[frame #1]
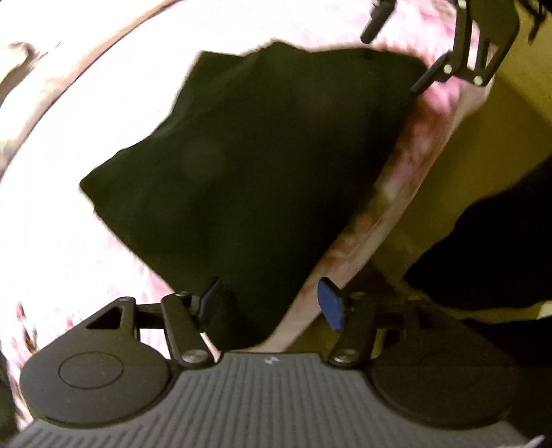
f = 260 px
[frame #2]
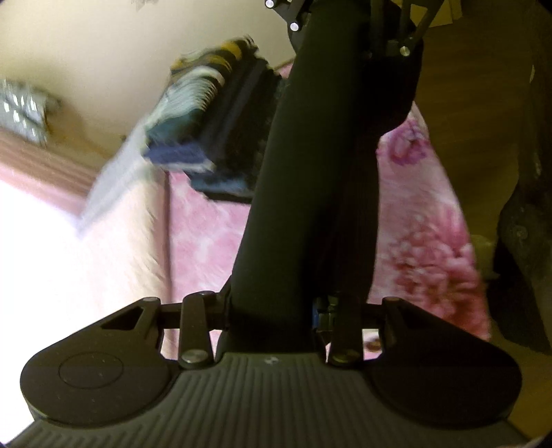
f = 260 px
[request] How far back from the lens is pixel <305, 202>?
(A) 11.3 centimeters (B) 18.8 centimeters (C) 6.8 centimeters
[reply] A
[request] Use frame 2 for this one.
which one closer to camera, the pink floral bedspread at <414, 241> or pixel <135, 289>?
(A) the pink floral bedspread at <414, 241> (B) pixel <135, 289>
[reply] A
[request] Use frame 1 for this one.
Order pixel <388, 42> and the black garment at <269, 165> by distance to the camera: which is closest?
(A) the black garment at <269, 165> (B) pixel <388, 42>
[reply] A
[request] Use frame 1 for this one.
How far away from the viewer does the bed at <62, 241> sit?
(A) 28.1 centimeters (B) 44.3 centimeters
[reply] A
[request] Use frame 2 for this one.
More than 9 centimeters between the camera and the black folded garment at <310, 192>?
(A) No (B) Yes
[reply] B
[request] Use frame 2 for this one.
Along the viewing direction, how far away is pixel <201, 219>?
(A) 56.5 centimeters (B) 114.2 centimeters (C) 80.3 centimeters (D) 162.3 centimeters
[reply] C
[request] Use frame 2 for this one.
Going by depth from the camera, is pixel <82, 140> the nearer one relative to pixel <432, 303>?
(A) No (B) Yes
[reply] A
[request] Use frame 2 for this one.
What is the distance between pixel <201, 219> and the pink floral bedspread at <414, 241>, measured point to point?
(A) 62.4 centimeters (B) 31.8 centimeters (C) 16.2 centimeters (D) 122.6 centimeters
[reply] A
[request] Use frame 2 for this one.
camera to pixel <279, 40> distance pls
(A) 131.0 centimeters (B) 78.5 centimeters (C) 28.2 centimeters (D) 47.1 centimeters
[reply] A
